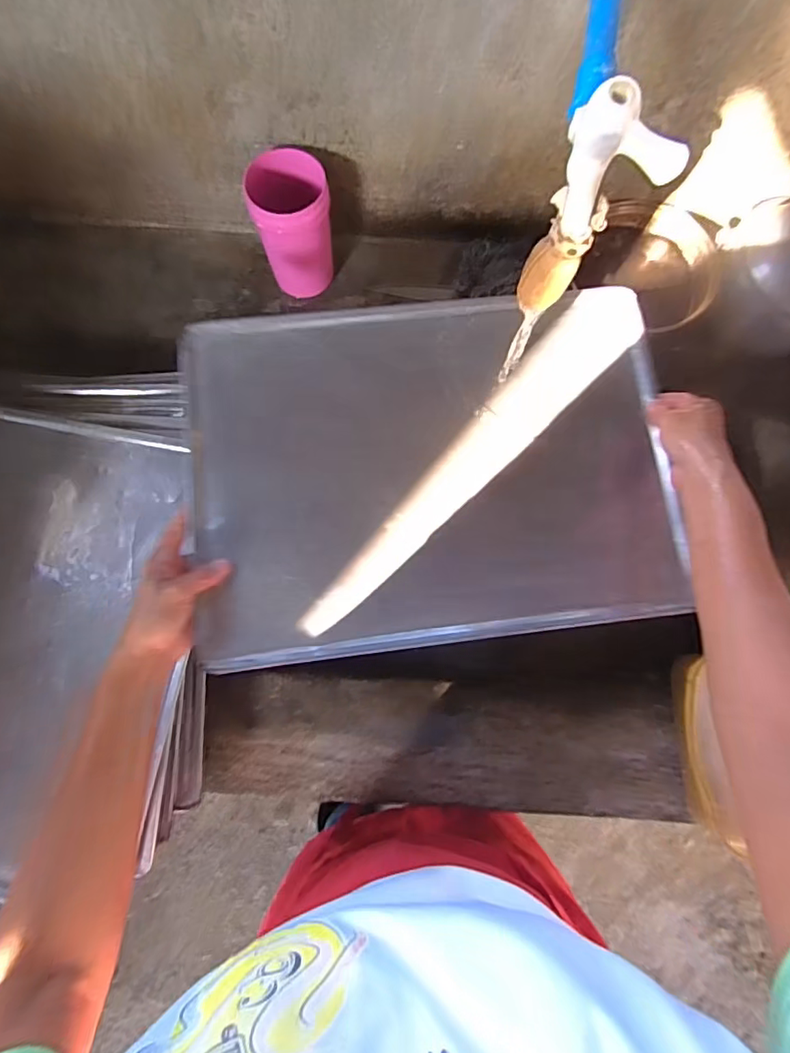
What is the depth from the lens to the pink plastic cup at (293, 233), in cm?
61.7
